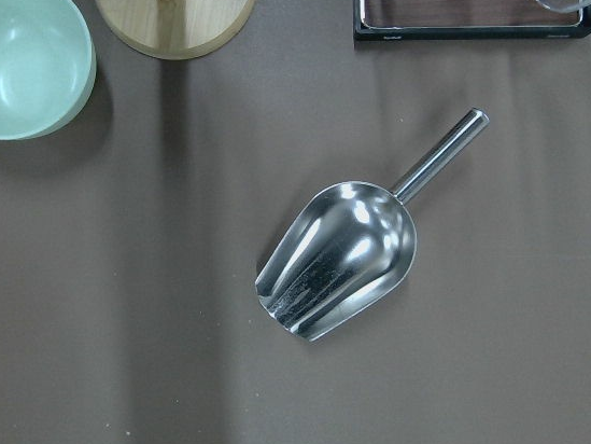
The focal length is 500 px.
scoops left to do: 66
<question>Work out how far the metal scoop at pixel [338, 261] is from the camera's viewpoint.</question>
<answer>41.9 centimeters</answer>
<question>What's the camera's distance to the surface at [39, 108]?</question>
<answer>43.1 centimeters</answer>
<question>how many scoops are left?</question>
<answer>66 scoops</answer>
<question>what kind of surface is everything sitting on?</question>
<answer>It's a plain, smooth, grey-brown surface, like a tabletop.</answer>
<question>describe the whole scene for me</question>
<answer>A shiny metal scoop lies near the middle of a plain grey-brown surface, with its handle pointing to the upper right. Along the top edge, partly cut off, are a pale green bowl-like item, a round light wooden piece and a dark-edged tray or rack. Something clear also just shows in the top right corner.</answer>
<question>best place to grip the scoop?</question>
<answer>Around its straight handle</answer>
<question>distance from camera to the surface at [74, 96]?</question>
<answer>39.3 centimeters</answer>
